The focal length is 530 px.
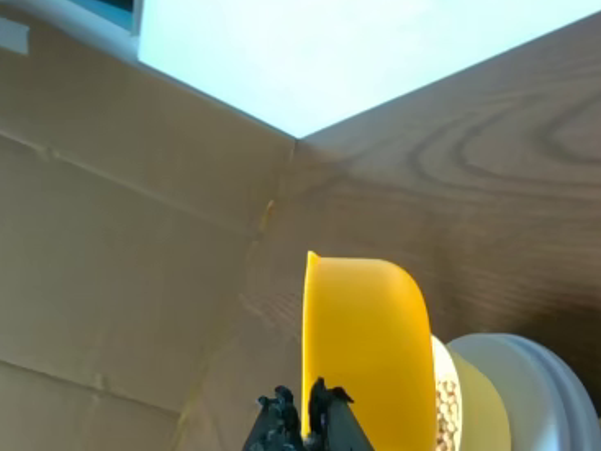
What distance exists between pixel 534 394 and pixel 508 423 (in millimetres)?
21

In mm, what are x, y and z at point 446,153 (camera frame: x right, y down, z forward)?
(147, -72, 541)

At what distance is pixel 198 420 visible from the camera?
3.107 feet

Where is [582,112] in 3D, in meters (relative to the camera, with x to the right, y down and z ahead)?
(0.203, -0.081, 0.388)

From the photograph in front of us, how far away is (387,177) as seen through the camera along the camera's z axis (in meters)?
0.643

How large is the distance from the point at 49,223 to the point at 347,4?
0.682 metres

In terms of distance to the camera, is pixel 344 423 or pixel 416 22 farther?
pixel 416 22

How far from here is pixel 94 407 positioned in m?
0.986

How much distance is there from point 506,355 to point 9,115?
3.052 feet

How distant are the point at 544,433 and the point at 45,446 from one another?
0.973 meters

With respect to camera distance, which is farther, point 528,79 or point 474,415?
point 528,79

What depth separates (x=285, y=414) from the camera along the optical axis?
8.0 centimetres

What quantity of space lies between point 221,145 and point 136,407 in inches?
21.13

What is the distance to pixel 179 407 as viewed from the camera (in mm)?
1034

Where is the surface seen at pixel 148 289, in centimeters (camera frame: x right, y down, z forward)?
(-29.1, 12.3, 100.8)

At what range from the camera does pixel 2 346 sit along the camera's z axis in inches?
36.77

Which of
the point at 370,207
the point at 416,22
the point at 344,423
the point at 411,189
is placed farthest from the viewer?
the point at 370,207

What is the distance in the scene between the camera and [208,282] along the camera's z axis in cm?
104.4

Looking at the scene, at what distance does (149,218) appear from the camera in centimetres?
100.7

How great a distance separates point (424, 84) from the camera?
25.46 inches

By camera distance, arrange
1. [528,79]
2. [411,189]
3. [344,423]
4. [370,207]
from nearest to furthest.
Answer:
[344,423], [528,79], [411,189], [370,207]

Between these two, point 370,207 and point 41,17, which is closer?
point 370,207

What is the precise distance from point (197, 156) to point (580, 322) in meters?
0.827
